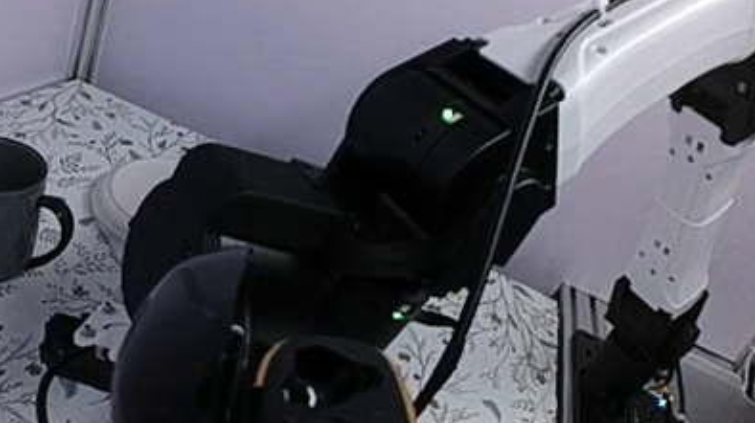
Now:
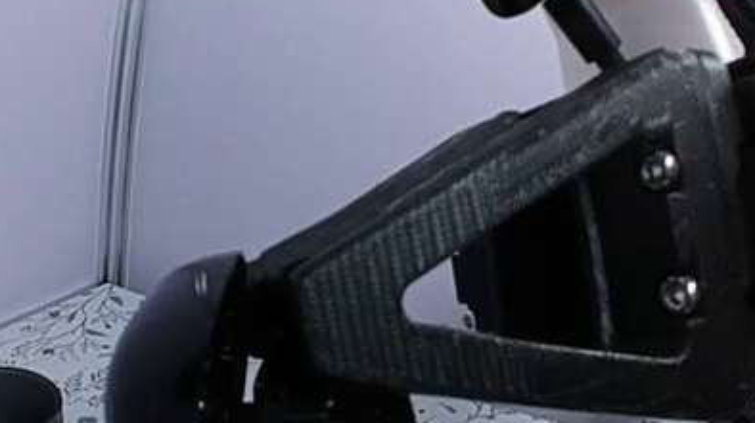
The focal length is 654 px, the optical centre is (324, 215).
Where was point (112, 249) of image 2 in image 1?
[84, 49]
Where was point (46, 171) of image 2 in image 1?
out of view
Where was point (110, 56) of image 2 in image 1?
out of view
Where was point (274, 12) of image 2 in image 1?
out of view
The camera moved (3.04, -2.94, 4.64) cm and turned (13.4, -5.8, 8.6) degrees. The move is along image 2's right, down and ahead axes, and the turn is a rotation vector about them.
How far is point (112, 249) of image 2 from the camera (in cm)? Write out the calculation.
In image 1: (84, 49)
Lens distortion: too large to triangulate
Estimated depth: about 88.6 cm
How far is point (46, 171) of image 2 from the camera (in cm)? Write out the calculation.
In image 1: out of view, so can't triangulate
Estimated depth: about 74.7 cm
